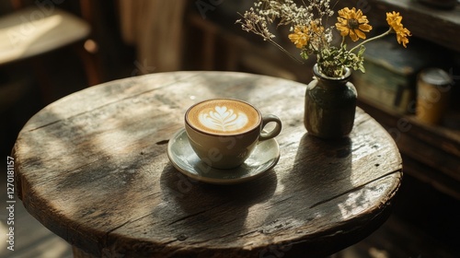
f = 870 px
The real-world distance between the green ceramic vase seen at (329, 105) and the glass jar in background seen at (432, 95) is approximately 44 cm.
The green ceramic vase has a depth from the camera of 123 cm.
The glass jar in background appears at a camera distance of 160 cm.
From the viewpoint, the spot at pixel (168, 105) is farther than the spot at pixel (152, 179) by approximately 19 cm.
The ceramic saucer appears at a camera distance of 115 cm.
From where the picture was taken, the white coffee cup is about 115 cm away.
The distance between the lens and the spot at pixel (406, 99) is 167 cm.
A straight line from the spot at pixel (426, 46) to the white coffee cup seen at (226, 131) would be 69 cm long.
